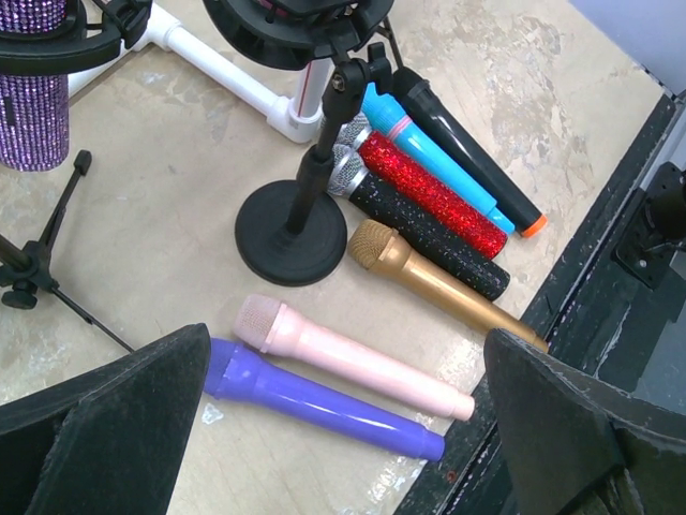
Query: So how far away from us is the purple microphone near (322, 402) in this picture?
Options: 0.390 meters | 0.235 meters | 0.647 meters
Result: 0.390 meters
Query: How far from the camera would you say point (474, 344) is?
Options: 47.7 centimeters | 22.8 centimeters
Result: 47.7 centimeters
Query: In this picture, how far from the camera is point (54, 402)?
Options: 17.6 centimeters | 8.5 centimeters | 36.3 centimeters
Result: 8.5 centimeters
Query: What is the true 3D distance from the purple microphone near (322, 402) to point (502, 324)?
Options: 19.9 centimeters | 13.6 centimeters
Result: 19.9 centimeters
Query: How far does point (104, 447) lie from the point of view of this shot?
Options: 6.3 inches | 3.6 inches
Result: 3.6 inches
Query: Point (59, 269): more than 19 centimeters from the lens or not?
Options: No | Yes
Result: Yes
